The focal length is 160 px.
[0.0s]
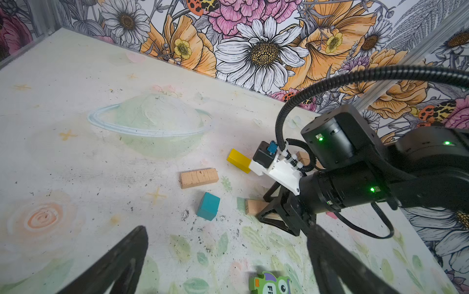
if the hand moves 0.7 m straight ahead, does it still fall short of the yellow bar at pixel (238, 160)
no
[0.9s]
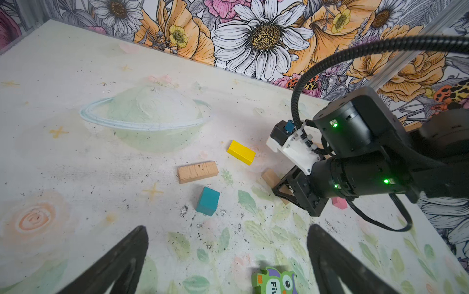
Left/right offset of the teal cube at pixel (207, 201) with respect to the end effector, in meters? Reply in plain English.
Measured sideways from the fingers, the position of the teal cube at pixel (207, 201) is 0.031 m left.
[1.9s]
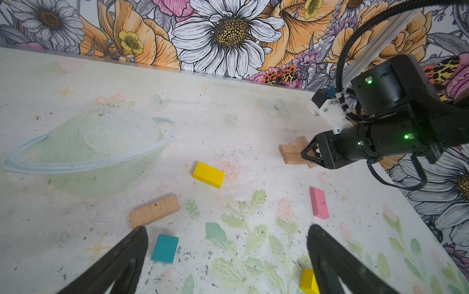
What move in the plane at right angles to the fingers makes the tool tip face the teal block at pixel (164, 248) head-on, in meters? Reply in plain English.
Along its own axes, the gripper should go toward the teal block at pixel (164, 248) by 0.089 m left and 0.145 m down.
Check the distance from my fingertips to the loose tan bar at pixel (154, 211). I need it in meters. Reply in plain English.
The distance from the fingertips to the loose tan bar at pixel (154, 211) is 0.223 m.
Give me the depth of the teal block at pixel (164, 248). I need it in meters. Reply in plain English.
The photo places the teal block at pixel (164, 248) at a depth of 0.235 m.
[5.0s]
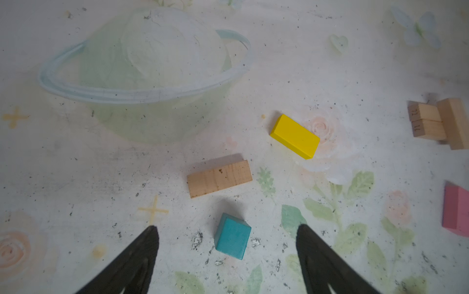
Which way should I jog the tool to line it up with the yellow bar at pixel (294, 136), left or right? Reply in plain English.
Horizontally, the yellow bar at pixel (294, 136) is offset from the gripper to the right.
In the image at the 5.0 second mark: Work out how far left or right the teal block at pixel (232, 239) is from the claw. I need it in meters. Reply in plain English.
The TCP must translate sideways to align with the teal block at pixel (232, 239), by 0.005 m right.
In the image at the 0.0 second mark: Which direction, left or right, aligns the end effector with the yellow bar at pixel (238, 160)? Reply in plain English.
Horizontally, the yellow bar at pixel (238, 160) is offset from the gripper to the right.
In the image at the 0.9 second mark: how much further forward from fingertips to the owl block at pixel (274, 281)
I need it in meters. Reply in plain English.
For the fingertips to be even with the owl block at pixel (274, 281), the arm must advance 0.071 m.
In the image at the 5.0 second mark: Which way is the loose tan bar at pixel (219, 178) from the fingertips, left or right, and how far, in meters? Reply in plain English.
Lining my fingers up with the loose tan bar at pixel (219, 178) takes a sideways move of 0.009 m left.
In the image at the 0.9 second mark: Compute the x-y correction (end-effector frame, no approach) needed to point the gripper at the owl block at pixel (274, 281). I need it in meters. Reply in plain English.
To face the owl block at pixel (274, 281) head-on, the hand should translate 0.070 m right and 0.197 m down.
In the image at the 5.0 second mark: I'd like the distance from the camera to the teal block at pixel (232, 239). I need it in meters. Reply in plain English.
From the lens, the teal block at pixel (232, 239) is about 0.169 m away.
